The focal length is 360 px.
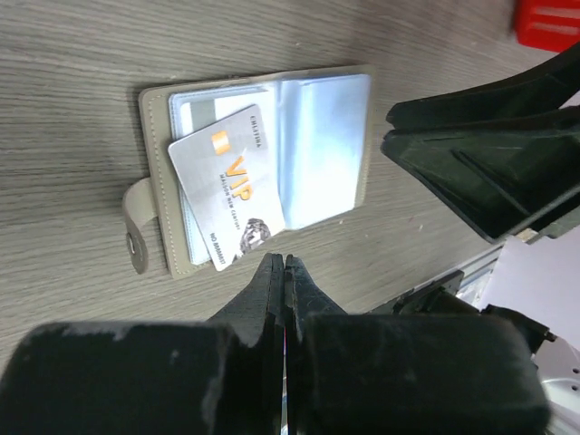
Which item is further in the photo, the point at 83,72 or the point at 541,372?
the point at 541,372

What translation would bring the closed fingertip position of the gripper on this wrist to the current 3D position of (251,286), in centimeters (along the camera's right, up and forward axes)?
(-0.8, -0.2, -4.3)

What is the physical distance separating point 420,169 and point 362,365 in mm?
176

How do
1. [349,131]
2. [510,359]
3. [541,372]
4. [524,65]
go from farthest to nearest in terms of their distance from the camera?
[524,65] > [541,372] > [349,131] > [510,359]

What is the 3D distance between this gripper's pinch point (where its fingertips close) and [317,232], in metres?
0.135

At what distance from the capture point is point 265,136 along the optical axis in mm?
196

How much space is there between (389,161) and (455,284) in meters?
0.348

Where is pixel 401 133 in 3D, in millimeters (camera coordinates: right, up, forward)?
(58, 45, 186)

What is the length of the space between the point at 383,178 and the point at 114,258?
22.7 cm

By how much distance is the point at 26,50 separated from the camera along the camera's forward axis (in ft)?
0.408

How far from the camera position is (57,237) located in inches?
6.10

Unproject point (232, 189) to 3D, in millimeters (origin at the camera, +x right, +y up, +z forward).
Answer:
(-32, 16, 195)

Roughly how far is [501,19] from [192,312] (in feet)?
1.279

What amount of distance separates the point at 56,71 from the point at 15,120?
0.023 meters

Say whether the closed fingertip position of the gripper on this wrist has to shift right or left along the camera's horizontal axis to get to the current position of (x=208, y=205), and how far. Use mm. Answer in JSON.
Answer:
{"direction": "left", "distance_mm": 40}

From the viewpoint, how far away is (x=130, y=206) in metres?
0.170

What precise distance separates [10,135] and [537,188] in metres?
0.233

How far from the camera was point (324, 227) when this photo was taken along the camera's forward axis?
0.286 meters

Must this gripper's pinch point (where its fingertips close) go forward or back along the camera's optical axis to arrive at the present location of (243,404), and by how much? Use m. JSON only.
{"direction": "back", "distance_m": 0.100}

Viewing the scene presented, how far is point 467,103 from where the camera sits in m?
0.203

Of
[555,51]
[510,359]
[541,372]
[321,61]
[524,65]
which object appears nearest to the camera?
[510,359]

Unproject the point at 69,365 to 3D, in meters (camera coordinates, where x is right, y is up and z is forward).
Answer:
(-0.020, -0.013, 0.032)

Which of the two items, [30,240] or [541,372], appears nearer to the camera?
[30,240]

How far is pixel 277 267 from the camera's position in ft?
0.418

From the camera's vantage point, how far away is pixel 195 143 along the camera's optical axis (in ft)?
0.557

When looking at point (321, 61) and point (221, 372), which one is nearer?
point (221, 372)

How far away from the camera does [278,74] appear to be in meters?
0.196
